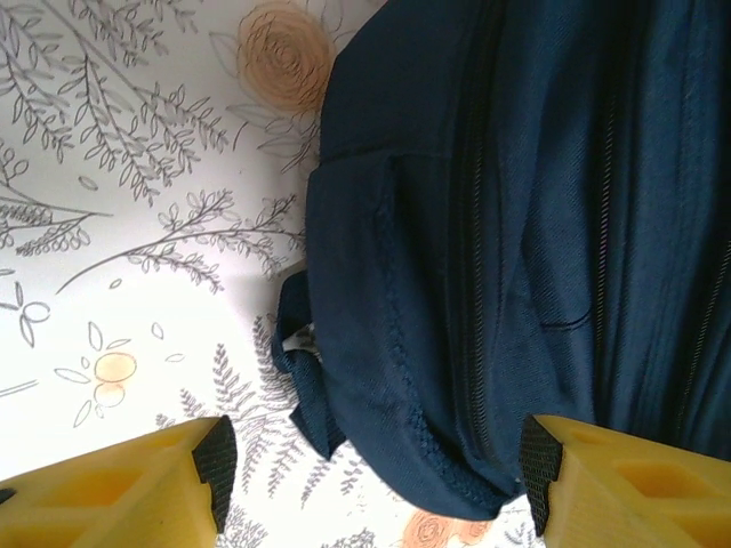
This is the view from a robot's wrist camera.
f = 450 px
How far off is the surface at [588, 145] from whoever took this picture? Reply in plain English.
The surface at [588, 145] is at a depth of 4.7 inches.
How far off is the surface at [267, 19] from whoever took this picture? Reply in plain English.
The surface at [267, 19] is at a depth of 6.4 inches.
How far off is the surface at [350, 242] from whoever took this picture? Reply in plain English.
The surface at [350, 242] is at a depth of 5.5 inches.
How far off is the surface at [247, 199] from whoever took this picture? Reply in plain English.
The surface at [247, 199] is at a depth of 6.7 inches.
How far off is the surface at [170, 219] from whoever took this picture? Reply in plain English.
The surface at [170, 219] is at a depth of 6.2 inches.
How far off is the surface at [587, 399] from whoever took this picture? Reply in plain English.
The surface at [587, 399] is at a depth of 5.4 inches.
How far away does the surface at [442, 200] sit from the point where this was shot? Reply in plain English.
Looking through the camera, the surface at [442, 200] is about 5.1 inches away.
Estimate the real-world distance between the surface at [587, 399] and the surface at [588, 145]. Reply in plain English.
The distance from the surface at [587, 399] to the surface at [588, 145] is 3.0 inches.
